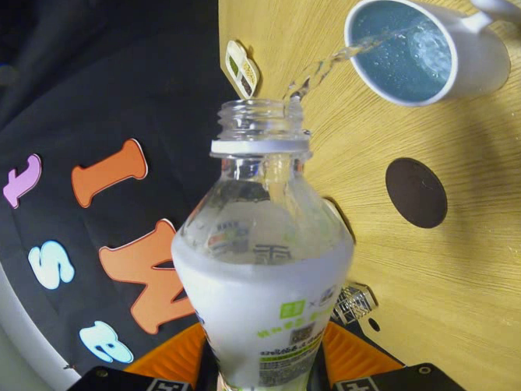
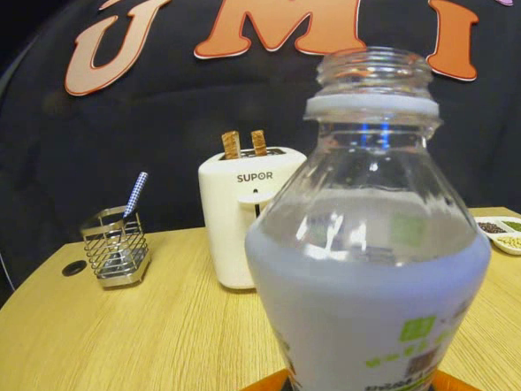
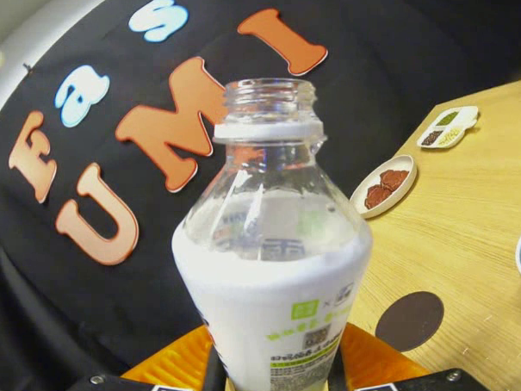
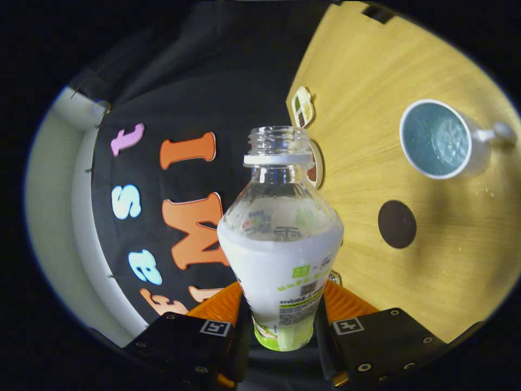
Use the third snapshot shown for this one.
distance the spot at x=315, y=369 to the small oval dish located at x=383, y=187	57 cm
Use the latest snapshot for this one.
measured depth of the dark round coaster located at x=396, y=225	24 cm
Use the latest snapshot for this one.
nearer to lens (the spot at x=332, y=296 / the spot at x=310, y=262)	The spot at x=310, y=262
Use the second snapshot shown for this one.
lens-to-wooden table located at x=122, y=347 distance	23 cm
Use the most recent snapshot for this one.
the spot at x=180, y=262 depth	71 cm
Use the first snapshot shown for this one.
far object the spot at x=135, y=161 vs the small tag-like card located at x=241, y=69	The spot at x=135, y=161
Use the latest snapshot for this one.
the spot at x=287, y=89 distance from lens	79 cm
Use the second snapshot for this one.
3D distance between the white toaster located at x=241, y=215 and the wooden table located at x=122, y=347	20 cm
